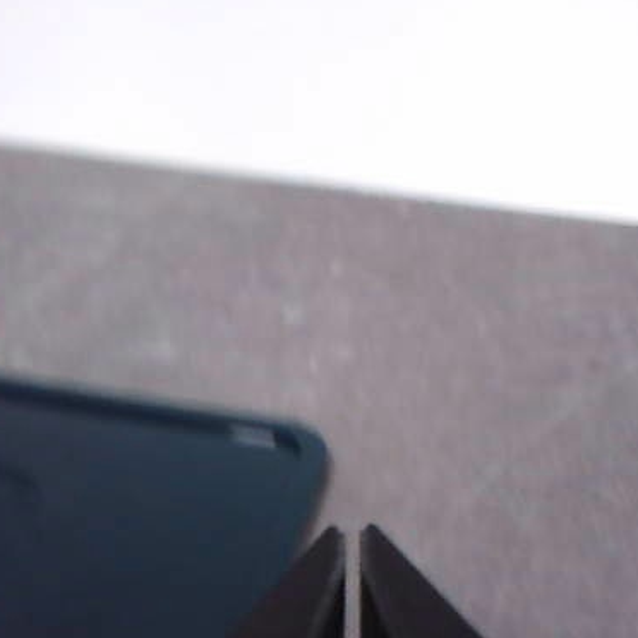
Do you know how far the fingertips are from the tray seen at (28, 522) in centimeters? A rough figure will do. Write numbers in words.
twenty-two centimetres
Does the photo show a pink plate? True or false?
false
